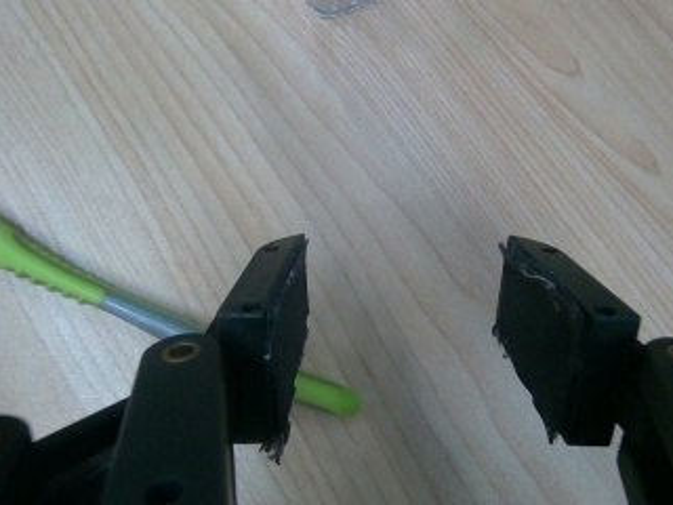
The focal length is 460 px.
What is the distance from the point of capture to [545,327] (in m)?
0.080

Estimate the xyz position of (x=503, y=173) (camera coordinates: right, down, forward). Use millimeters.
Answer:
(62, -29, 165)

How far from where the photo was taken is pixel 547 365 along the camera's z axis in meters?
0.079

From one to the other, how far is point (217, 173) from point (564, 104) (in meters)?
0.135

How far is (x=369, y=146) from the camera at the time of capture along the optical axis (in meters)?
0.163

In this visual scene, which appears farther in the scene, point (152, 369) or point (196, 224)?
point (196, 224)

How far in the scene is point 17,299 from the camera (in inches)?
5.55

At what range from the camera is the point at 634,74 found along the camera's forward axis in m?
0.182

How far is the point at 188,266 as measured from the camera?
0.484ft

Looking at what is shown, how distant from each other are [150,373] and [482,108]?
15.1 cm

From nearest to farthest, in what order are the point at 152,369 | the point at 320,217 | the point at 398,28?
1. the point at 152,369
2. the point at 320,217
3. the point at 398,28

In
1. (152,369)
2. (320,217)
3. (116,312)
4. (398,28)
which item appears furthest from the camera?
(398,28)

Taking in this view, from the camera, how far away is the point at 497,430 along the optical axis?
0.468 feet

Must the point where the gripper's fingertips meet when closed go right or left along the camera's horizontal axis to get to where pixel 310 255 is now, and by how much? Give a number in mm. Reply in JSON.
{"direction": "left", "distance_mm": 23}

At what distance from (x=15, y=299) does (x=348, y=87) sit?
0.128 m

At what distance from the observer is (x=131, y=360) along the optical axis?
0.457ft

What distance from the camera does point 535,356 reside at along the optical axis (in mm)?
83

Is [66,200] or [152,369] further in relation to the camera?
[66,200]

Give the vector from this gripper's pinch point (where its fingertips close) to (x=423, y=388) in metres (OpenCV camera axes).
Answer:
(0.013, 0.037, 0.032)

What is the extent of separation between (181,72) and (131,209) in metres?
0.053

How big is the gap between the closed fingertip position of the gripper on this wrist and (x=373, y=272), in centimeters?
4.0

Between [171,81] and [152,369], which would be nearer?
[152,369]

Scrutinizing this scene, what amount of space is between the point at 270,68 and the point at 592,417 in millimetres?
149

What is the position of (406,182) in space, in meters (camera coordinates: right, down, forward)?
(0.025, -0.025, 0.161)

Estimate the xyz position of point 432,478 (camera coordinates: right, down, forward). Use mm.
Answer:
(29, 69, 137)

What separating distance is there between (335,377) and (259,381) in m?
0.071

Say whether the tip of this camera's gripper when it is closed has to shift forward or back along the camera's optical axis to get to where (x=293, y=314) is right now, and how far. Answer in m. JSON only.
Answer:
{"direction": "back", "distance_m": 0.024}
